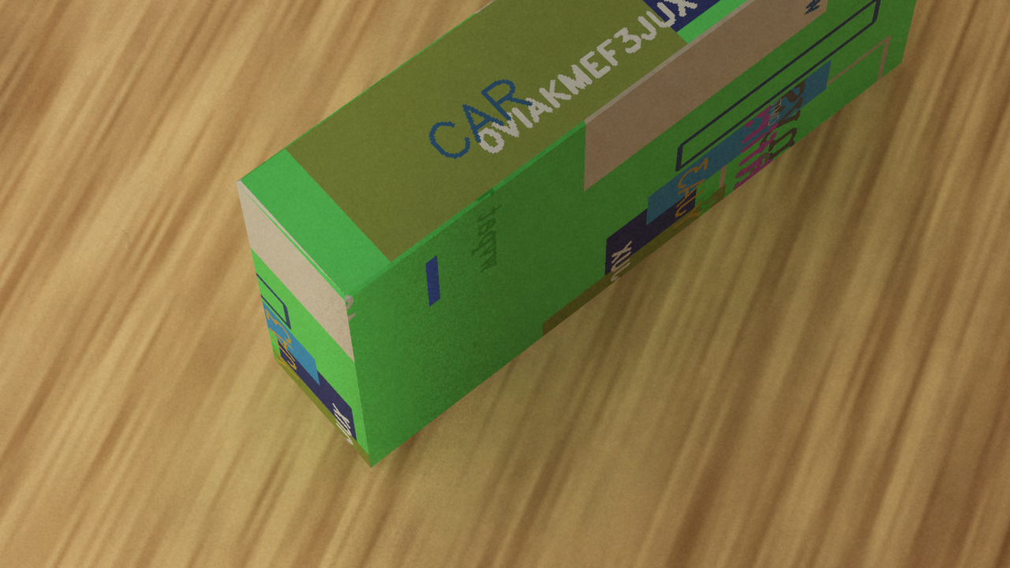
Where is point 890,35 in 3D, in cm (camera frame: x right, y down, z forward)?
(10.5, -6.8, 67.6)

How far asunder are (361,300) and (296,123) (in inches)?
5.47

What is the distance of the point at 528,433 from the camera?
0.648m

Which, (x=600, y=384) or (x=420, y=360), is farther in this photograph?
(x=600, y=384)

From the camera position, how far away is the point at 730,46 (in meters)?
0.605

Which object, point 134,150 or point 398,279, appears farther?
point 134,150

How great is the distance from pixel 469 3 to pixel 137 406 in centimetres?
15.3

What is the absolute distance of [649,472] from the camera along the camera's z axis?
642 millimetres

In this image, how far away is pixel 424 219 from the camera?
567 mm

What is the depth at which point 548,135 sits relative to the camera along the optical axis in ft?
1.894

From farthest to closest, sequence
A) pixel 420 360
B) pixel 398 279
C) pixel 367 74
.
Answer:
pixel 367 74 → pixel 420 360 → pixel 398 279

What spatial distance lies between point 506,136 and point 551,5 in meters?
0.038

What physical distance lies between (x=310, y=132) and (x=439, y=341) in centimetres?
6.7

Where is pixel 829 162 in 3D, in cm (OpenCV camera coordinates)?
(9.0, -3.4, 68.4)

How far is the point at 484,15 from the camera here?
593 mm

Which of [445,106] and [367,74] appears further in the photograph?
[367,74]

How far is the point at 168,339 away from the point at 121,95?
0.079 m

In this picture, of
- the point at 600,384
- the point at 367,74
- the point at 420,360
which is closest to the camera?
the point at 420,360

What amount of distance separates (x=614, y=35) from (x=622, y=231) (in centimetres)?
7.2

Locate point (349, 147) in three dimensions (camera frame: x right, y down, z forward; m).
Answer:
(-0.036, -0.032, 0.577)

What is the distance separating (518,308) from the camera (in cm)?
63.4

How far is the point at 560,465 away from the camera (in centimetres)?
64.4

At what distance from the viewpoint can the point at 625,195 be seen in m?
0.628
